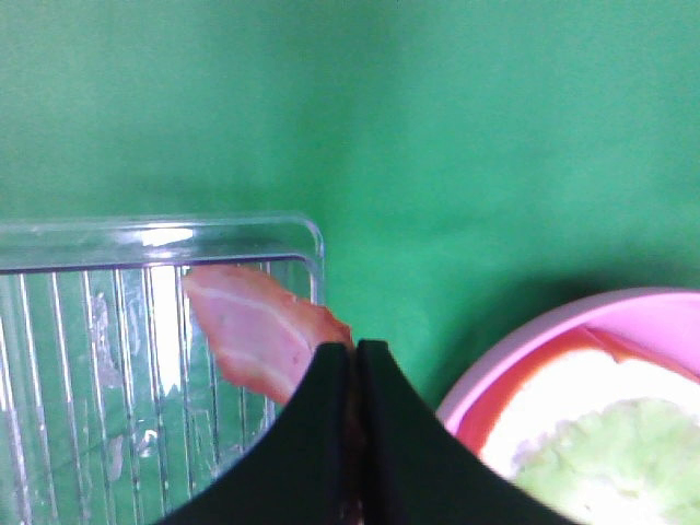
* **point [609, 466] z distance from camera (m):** 0.230
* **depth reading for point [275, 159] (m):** 0.207
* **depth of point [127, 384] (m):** 0.217
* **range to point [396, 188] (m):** 0.218
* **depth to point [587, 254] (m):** 0.239
